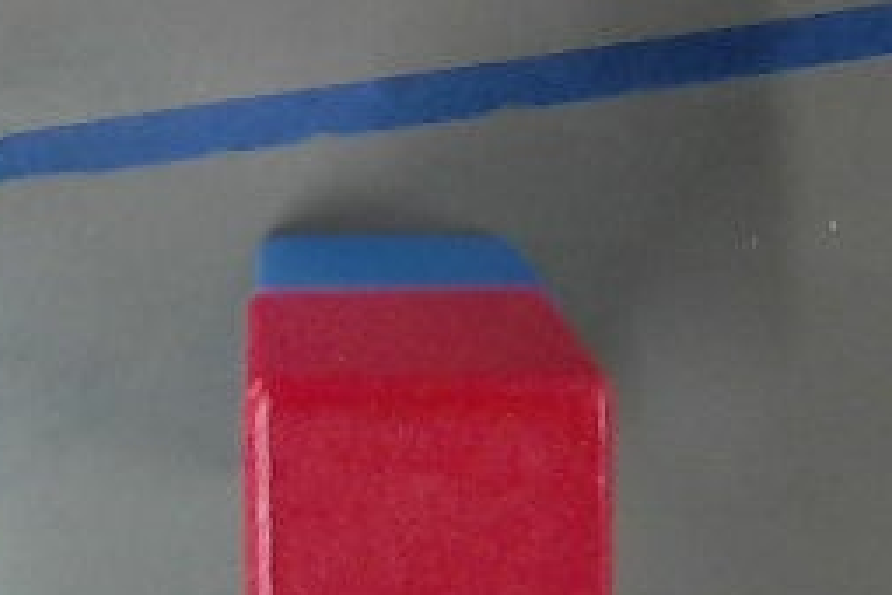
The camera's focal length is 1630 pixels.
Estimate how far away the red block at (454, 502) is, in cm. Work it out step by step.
Real size ≈ 4.7 cm
Endpoints: (246, 502), (606, 502)
Size in pixels = 606 − 246 = 360 px
Depth = focal length × real size ÷ size in pixels = 1630 × 4.7 ÷ 360 = 21.3 cm
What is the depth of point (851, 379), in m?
0.31
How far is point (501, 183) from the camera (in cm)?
30.6
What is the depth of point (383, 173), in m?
0.30
